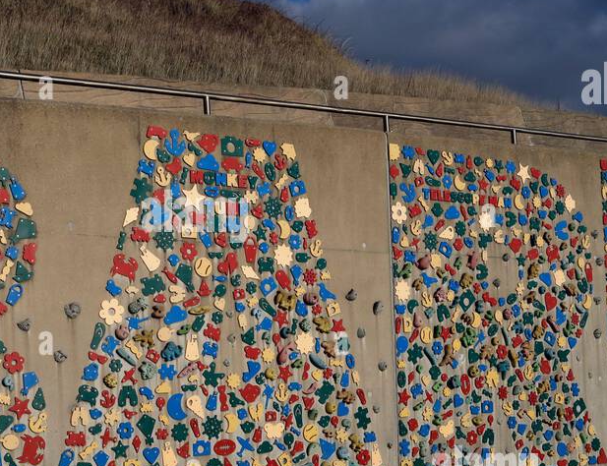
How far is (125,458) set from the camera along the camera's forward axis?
866cm

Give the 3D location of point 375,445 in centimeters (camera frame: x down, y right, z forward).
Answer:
(216, 72, 1051)

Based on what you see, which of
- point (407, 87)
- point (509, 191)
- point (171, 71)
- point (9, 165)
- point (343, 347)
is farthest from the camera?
point (407, 87)

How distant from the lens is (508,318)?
12.0m

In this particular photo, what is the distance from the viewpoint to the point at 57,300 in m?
8.43

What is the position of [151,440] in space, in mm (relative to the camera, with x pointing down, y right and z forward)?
(1812, -1316, 8831)

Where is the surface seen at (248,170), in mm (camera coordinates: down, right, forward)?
(-600, -533, 9911)

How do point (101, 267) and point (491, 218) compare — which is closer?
point (101, 267)

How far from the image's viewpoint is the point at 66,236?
8558 mm

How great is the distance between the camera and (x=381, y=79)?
74.1 ft

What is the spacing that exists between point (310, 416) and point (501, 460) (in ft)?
9.39

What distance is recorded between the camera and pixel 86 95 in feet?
45.3

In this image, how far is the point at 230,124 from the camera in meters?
9.87

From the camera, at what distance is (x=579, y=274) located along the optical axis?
13.0m

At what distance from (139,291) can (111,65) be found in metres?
9.42

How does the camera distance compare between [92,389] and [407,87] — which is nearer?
[92,389]

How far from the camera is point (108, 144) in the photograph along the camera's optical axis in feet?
29.4

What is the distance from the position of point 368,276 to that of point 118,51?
10.0 meters

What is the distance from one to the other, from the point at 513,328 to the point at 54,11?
49.2ft

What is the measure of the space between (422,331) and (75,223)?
4.21 meters

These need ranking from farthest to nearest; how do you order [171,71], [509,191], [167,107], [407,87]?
1. [407,87]
2. [171,71]
3. [167,107]
4. [509,191]

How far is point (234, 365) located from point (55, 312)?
6.19 ft
